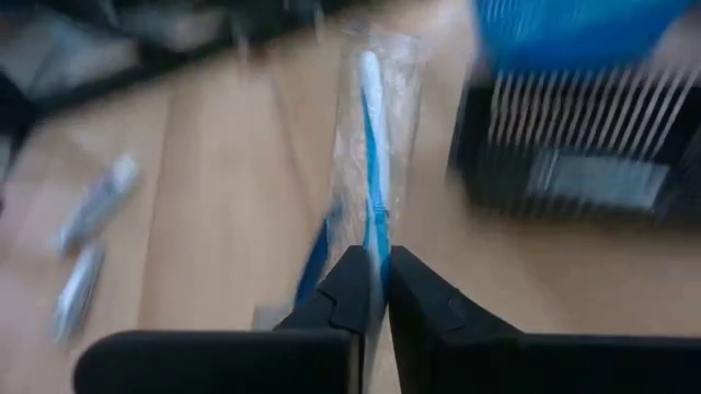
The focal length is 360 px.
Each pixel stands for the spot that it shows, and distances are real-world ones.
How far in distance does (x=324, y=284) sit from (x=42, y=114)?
0.584 metres

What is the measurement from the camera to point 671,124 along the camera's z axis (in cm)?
23.4

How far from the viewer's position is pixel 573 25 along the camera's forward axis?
28.5cm

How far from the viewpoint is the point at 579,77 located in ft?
0.777

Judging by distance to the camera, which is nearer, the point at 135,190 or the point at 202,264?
the point at 202,264

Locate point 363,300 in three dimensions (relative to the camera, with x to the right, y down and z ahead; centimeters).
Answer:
(0.3, 2.0, 7.1)

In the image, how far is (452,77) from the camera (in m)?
0.355

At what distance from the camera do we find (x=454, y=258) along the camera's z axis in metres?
0.227

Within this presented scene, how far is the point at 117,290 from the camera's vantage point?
0.874ft

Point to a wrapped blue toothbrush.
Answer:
[374, 142]

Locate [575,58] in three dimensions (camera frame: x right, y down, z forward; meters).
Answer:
(0.197, -0.122, 0.305)

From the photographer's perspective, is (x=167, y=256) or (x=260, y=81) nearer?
(x=167, y=256)

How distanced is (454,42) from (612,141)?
0.689ft

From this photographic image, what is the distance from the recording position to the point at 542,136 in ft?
0.882

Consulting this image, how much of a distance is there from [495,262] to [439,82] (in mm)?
205

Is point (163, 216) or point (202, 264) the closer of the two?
point (202, 264)

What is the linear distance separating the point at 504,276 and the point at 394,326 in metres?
0.148

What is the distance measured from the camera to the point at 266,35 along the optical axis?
0.487 metres
